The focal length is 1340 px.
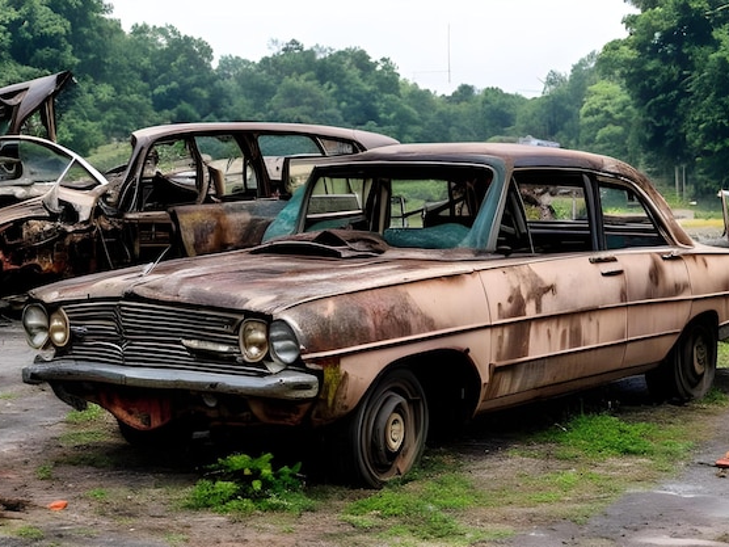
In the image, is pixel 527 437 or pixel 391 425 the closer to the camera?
pixel 391 425

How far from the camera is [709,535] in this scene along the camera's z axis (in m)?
5.37

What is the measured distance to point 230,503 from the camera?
5662 mm

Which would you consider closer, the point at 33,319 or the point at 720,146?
the point at 33,319

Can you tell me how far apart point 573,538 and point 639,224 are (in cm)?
397

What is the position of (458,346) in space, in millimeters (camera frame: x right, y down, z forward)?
(445, 348, 6377)

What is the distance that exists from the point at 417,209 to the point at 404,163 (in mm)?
403

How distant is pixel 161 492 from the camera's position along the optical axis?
601cm

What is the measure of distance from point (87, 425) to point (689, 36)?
60.8 m

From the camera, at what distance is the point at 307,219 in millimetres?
7880

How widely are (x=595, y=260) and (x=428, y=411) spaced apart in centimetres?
160

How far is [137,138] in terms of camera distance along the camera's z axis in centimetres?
1199

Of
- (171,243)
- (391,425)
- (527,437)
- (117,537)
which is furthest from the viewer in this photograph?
(171,243)

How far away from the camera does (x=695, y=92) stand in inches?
2401

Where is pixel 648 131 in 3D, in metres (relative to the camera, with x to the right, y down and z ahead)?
(14.41, -7.19, 68.19)

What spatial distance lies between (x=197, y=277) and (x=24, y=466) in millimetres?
1377

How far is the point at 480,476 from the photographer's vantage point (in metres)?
6.58

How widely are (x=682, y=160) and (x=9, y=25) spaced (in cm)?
3544

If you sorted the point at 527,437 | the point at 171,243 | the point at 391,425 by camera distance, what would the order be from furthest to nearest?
1. the point at 171,243
2. the point at 527,437
3. the point at 391,425

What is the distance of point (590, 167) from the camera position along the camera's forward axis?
8018mm

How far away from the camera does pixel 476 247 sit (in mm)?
6990

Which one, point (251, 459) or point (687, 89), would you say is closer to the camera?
point (251, 459)

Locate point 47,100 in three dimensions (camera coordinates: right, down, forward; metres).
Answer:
(-3.40, -1.86, 14.44)
